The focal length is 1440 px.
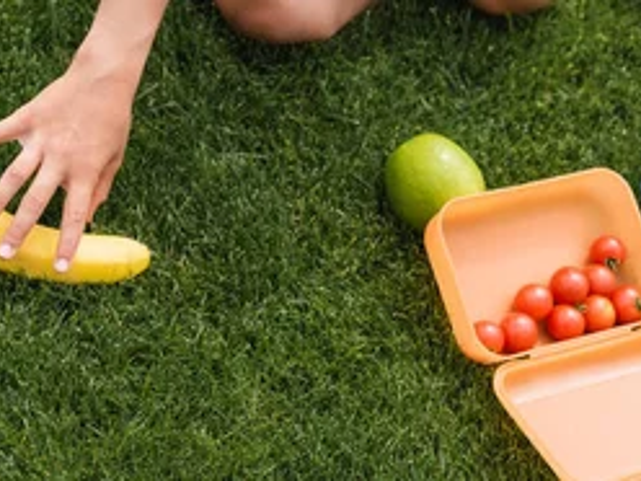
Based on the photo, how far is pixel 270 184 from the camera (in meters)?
2.45

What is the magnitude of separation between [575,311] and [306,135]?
556 mm

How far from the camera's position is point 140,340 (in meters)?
2.22

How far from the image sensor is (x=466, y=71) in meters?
2.72

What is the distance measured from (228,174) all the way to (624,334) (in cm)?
71

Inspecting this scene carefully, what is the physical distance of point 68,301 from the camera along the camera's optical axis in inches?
87.7

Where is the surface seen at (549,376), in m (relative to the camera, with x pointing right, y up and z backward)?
(0.37, -0.22, -2.35)

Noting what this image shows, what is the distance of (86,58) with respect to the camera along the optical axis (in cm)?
207

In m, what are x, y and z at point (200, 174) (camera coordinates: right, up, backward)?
(-0.20, 0.11, -2.42)

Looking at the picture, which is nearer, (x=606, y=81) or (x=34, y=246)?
(x=34, y=246)

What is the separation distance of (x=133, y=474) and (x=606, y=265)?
0.90m

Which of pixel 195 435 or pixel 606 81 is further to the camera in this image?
pixel 606 81

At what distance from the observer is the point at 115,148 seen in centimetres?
212

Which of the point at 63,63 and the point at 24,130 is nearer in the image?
the point at 24,130

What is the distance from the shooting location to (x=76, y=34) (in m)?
2.51

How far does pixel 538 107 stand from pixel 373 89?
319 millimetres

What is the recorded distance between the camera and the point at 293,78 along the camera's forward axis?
259cm

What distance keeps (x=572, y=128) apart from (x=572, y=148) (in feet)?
0.15

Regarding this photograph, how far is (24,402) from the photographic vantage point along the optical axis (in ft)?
6.93

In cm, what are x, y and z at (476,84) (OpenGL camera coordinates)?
(29, 29, -271)

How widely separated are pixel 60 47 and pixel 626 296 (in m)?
1.06
